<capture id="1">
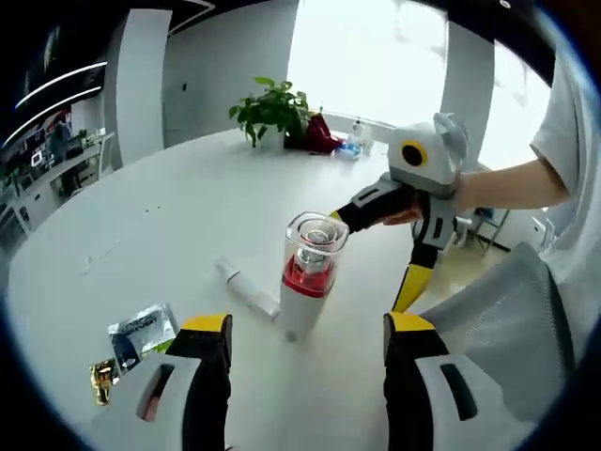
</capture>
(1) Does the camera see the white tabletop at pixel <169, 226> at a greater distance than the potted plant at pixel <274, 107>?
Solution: no
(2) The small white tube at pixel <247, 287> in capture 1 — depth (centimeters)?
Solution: ~24 cm
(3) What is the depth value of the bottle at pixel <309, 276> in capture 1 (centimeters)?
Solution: ~14 cm
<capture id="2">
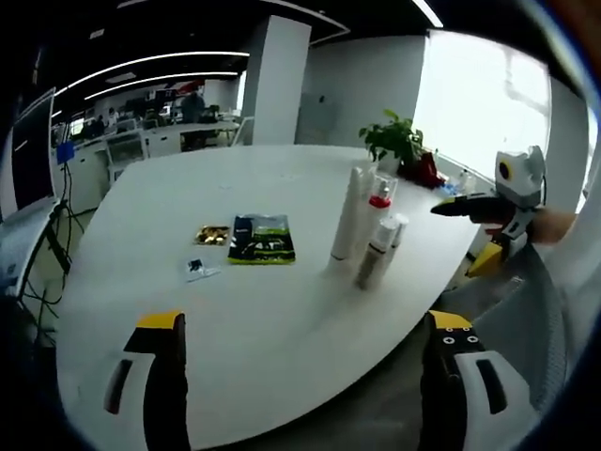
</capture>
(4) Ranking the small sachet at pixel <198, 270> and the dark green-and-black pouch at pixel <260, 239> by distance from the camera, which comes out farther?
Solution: the dark green-and-black pouch
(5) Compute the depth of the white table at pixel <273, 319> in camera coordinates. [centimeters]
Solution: ~24 cm
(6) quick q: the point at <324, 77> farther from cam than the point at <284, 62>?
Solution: yes
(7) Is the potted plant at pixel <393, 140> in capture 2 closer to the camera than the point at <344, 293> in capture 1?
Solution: no
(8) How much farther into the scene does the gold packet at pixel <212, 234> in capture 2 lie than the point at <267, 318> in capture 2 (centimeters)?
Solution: ~13 cm
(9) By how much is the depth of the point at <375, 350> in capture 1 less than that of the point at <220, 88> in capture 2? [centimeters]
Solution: 379 cm
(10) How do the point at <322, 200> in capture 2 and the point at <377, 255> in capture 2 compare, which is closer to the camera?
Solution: the point at <377, 255> in capture 2
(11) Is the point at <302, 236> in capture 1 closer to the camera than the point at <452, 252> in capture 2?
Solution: yes
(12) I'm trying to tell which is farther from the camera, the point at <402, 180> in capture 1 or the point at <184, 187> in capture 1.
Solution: the point at <184, 187> in capture 1
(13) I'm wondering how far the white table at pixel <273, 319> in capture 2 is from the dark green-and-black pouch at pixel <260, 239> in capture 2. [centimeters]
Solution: ~17 cm
